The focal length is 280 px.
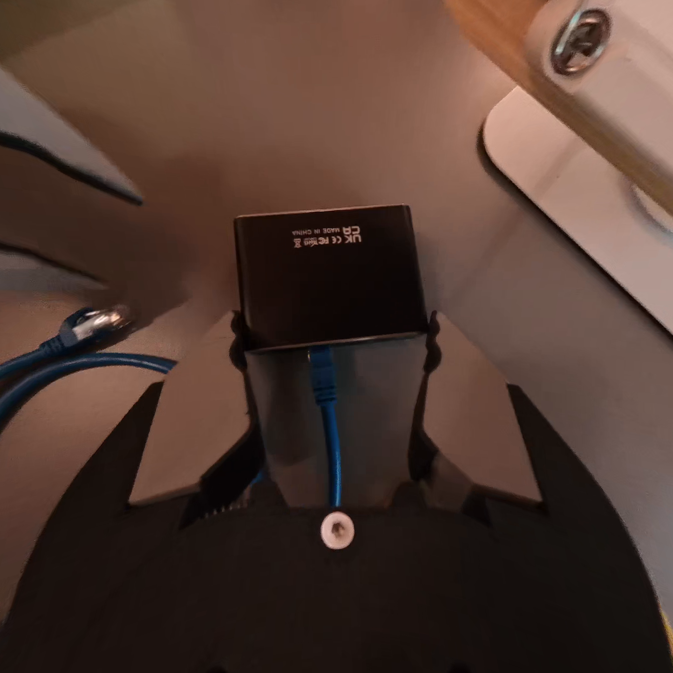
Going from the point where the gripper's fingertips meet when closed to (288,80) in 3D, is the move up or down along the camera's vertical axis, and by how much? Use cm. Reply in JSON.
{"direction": "up", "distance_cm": 14.0}

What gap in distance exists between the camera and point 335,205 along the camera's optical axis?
6.37 inches

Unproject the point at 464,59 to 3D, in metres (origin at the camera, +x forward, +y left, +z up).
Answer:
(0.178, -0.081, 0.175)

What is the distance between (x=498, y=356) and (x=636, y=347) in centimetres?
8.2

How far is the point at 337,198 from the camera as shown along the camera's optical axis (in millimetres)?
162

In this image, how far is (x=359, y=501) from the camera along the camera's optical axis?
14.3cm

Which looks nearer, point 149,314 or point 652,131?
point 652,131

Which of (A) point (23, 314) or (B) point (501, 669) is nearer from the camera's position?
(B) point (501, 669)

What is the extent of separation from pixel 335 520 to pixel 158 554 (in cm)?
3.0

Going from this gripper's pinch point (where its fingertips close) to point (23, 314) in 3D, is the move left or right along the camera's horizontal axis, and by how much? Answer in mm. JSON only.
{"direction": "left", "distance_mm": 160}

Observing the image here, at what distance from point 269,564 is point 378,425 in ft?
0.355

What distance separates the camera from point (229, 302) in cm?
15.2

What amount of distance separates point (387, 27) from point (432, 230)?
0.137 meters

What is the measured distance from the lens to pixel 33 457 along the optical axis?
137mm

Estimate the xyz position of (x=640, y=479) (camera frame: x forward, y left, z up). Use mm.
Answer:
(152, -164, -77)

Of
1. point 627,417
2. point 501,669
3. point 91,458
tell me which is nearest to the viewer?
point 501,669

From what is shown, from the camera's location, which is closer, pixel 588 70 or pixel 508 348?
pixel 588 70

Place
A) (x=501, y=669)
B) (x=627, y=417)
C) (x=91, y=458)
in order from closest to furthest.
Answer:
(x=501, y=669) < (x=91, y=458) < (x=627, y=417)

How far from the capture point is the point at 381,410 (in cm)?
14.9

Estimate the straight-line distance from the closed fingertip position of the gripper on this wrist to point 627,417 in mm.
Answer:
171

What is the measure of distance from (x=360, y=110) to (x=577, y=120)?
4.89 inches

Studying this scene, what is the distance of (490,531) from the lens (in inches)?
1.97

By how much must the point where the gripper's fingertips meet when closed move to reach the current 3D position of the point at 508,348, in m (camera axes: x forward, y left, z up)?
(0.004, -0.096, -0.021)

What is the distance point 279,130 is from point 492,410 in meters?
0.183

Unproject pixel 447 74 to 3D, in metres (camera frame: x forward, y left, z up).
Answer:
(0.176, -0.069, 0.163)

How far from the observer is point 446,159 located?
169 millimetres

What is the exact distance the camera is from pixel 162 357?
0.479 feet
